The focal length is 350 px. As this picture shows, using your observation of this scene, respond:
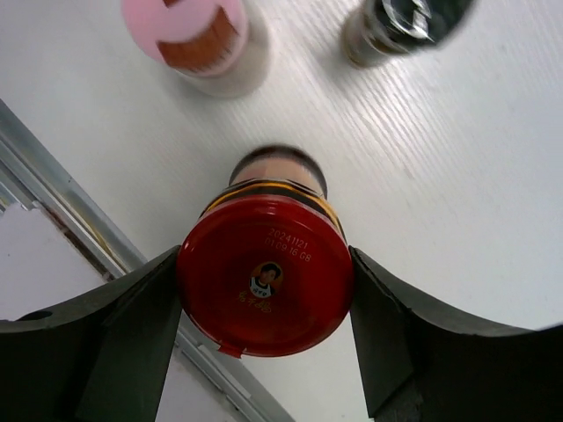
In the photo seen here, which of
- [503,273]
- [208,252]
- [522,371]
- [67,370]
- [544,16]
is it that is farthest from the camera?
[503,273]

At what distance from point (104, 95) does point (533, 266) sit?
0.357 meters

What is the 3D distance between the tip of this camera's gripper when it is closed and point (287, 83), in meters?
0.143

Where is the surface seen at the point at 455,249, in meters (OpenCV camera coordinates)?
(0.138, 0.026, 0.273)

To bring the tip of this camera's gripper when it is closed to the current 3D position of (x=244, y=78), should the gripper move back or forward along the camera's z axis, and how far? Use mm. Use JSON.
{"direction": "forward", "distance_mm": 67}

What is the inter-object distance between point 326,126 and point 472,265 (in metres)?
0.163

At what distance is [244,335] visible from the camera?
5.16 inches

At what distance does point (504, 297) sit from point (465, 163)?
12.3 centimetres

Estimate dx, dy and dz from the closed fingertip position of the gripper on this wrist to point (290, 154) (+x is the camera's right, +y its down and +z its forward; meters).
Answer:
(0.013, -0.061, 0.098)

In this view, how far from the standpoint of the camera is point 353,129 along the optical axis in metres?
0.248

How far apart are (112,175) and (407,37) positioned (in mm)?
226

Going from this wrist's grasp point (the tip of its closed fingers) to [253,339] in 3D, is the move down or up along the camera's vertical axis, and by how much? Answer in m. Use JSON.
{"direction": "down", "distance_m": 0.031}

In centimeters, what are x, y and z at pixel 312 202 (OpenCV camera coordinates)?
(1.2, -0.5, 13.6)

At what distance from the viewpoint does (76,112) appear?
0.251 meters

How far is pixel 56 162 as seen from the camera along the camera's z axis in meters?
0.264

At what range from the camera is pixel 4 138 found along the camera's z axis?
0.855 feet

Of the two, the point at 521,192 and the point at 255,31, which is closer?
the point at 255,31

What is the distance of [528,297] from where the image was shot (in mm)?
284

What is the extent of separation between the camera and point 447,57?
0.761 ft

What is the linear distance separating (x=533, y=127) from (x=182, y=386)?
0.357 meters

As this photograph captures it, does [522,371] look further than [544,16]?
No

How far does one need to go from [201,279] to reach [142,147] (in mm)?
170

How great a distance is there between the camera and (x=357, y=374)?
31.3 centimetres

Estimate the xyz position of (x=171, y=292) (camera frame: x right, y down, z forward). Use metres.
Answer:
(-0.041, 0.028, 0.127)

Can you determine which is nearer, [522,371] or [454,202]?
[522,371]

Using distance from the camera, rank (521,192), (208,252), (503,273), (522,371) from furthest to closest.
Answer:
(503,273) → (521,192) → (208,252) → (522,371)

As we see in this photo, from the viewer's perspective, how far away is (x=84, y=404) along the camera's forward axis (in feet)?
0.240
